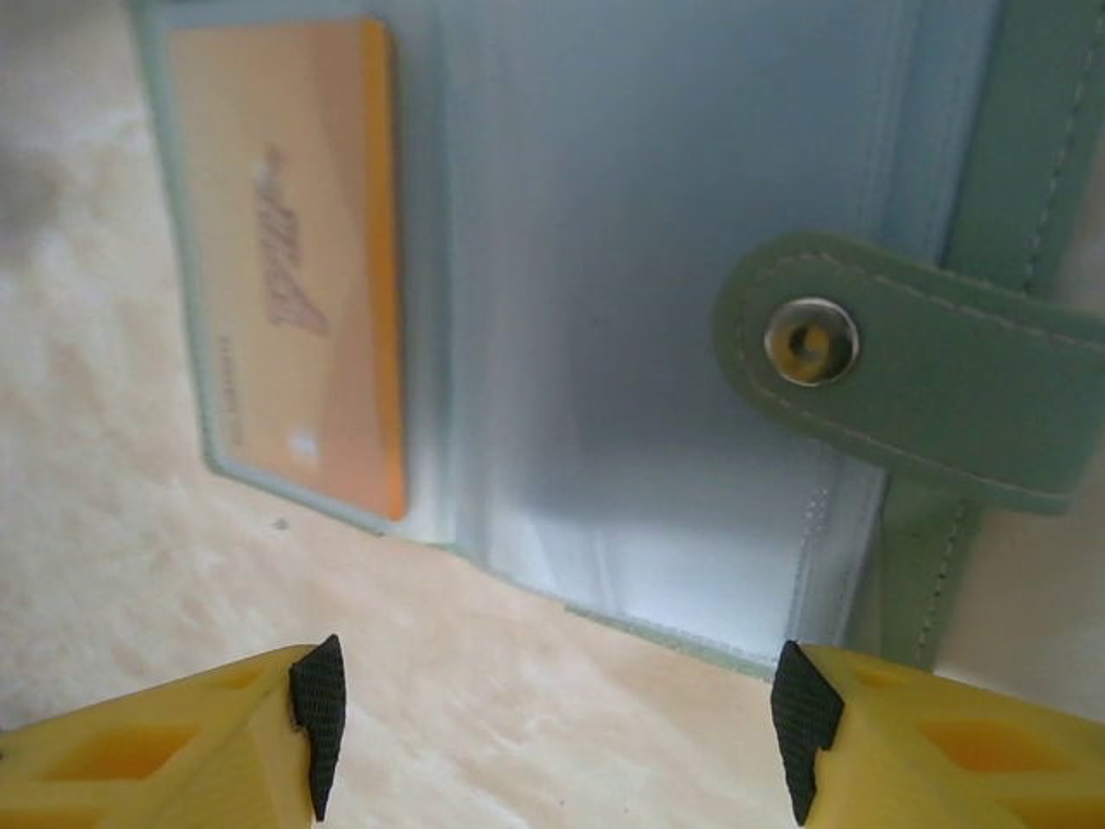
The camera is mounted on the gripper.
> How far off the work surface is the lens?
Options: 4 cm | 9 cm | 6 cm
9 cm
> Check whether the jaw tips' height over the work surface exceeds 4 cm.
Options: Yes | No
No
